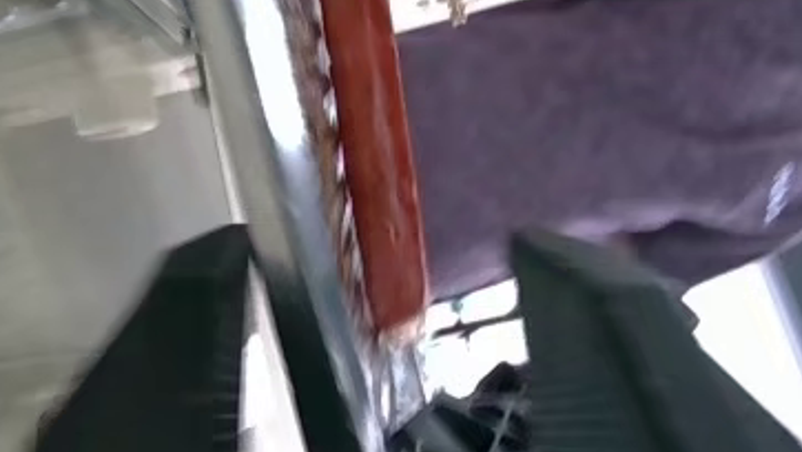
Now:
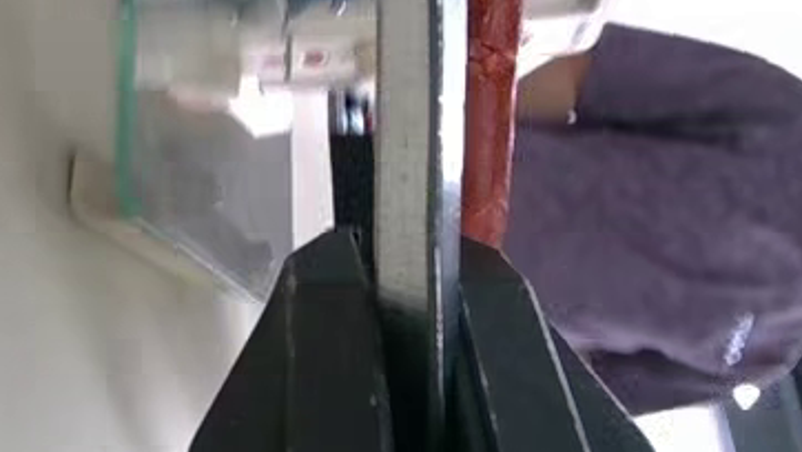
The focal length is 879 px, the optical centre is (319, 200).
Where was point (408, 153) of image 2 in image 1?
moved
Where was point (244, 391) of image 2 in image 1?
on the gripper
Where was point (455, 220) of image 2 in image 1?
moved
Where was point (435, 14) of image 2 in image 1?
moved
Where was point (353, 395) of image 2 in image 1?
on the gripper
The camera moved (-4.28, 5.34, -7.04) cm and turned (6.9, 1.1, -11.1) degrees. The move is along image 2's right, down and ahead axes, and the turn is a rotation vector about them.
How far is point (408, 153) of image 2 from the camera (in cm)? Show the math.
In image 1: it moved, so can't triangulate
Estimated depth ≈ 7.0 cm
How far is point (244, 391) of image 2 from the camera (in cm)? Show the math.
In image 1: it moves with the camera, so can't triangulate
Estimated depth ≈ 6.7 cm
